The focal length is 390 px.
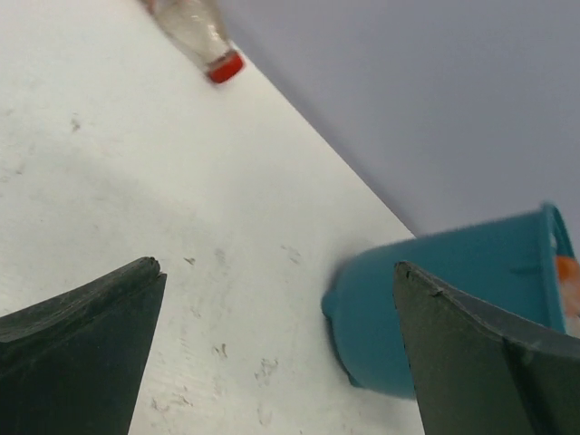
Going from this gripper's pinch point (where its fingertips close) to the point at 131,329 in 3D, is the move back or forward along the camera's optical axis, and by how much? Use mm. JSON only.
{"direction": "back", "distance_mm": 30}

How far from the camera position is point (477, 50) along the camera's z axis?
1.488 feet

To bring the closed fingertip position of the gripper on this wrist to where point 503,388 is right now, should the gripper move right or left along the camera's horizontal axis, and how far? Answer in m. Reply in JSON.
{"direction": "right", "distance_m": 0.045}

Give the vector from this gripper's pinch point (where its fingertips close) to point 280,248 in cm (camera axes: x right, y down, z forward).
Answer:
(-0.6, 2.0, 33.8)

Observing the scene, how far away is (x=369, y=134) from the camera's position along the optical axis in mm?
603

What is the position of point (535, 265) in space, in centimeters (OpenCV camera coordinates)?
(22.5, 4.4, 35.7)

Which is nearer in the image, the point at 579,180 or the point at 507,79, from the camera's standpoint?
the point at 507,79

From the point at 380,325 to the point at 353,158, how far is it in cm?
30.3

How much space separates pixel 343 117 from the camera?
0.583m

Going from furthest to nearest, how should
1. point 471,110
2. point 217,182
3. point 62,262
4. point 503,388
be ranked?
1. point 471,110
2. point 217,182
3. point 62,262
4. point 503,388

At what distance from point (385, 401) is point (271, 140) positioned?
1.415 ft

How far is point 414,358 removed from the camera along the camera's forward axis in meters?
0.123

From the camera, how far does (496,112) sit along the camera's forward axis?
52.3 cm

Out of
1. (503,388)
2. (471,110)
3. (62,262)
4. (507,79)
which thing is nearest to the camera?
(503,388)

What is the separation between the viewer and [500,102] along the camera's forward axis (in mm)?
509

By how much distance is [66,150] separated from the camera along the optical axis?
0.313 metres

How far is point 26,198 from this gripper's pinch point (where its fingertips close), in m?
0.234

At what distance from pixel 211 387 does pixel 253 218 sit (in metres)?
0.186

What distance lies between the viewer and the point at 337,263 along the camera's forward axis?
1.885 feet

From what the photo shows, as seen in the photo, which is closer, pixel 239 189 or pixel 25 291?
pixel 25 291

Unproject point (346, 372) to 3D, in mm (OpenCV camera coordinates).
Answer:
(79, 215, 540)

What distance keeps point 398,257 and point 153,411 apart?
31.4 centimetres

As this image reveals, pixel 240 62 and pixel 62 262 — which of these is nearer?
pixel 62 262

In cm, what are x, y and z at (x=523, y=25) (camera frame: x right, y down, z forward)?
(25.1, -20.6, 42.0)

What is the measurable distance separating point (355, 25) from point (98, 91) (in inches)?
11.51

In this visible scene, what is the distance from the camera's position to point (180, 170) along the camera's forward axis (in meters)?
0.395

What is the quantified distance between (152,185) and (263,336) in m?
0.203
